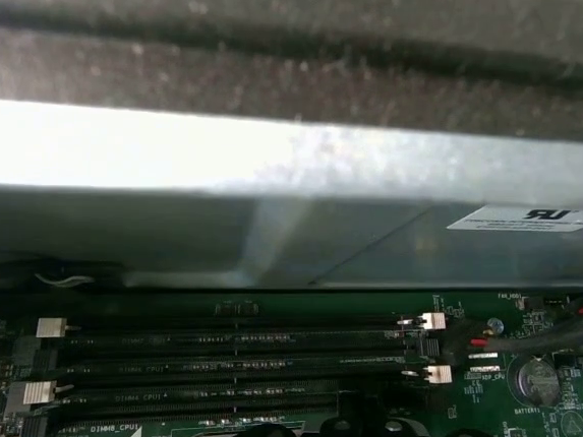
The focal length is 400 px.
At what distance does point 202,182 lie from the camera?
0.03 m

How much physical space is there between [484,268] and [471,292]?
2.11 inches

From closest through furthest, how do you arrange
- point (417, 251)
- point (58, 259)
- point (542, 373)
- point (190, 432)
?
point (417, 251), point (58, 259), point (190, 432), point (542, 373)

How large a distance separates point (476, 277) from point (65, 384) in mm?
161

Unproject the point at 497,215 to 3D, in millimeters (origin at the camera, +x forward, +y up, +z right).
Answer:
(75, 0, 39)

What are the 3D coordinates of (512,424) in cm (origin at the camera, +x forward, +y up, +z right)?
(17.3, -9.1, 9.7)

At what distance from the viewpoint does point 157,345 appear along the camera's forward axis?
0.515 feet

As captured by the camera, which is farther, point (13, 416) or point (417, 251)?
point (13, 416)

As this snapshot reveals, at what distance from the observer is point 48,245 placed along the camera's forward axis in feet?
0.38

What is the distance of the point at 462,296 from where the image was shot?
0.610ft

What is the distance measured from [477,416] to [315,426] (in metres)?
0.07

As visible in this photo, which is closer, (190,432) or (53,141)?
(53,141)

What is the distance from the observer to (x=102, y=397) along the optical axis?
14.9 cm

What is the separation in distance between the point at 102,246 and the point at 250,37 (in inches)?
4.31

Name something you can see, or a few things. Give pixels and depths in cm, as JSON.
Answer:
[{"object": "grey case wall", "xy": [283, 160], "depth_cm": 2.6}]

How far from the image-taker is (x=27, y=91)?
2.4cm

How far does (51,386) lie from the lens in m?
0.13

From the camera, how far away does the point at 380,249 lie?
10.6cm
